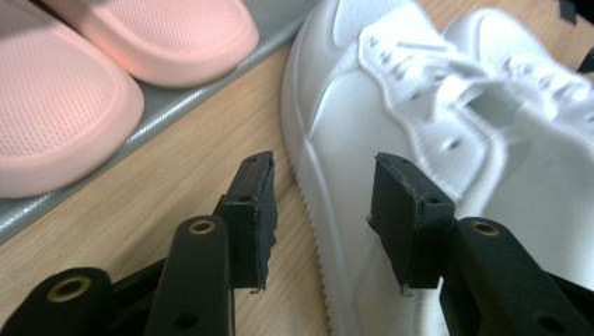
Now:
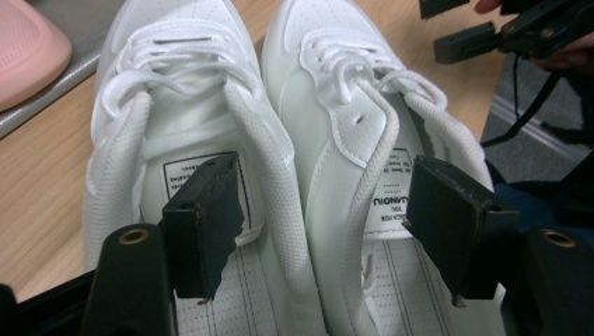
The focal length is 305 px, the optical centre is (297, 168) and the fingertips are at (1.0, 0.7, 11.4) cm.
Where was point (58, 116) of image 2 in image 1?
[235, 98]
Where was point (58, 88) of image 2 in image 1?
[239, 70]
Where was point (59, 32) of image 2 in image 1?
[250, 16]
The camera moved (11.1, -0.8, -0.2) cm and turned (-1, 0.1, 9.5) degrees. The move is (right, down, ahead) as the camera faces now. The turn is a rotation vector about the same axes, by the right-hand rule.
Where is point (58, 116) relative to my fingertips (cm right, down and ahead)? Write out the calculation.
Same point in image 1: (235, 98)
Lens distortion: small
Corrected for the turn = (235, 98) rotated by (1, -0.1, -9.5) degrees = (223, 104)
Shift in x = 223 - 58 = 165 px
Pixels from centre = 223 - 297 = -74 px
Depth = (focal length * move right - pixels from centre * move ahead) / shift = (305 * 11.1 - (-74) * (-0.2)) / 165 = (3385.5 - 14.8) / 165 = 3370.7 / 165 = 20.4 cm
Right of the camera ≈ -16.2 cm
Down from the camera ≈ -3.5 cm
Offset = (right, down, depth) - fingertips = (-16.2, -3.5, 20.4) - (1.0, 0.7, 11.4) = (-17.2, -4.2, 9.0) cm
Would the fingertips close on that exact spot? no
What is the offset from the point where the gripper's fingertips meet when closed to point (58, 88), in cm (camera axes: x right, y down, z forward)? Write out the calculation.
Same point in image 1: (239, 70)
Lens distortion: small
Corrected for the turn = (239, 70) rotated by (1, -0.1, -9.5) degrees = (222, 75)
Shift in x = 222 - 58 = 164 px
Pixels from centre = 222 - 297 = -75 px
Depth = (focal length * move right - pixels from centre * move ahead) / shift = (305 * 11.1 - (-75) * (-0.2)) / 164 = (3385.5 - 15) / 164 = 3370.5 / 164 = 20.6 cm
Right of the camera ≈ -16.3 cm
Down from the camera ≈ -5.4 cm
Offset = (right, down, depth) - fingertips = (-16.3, -5.4, 20.6) - (1.0, 0.7, 11.4) = (-17.3, -6.1, 9.2) cm
Would the fingertips close on that exact spot? no
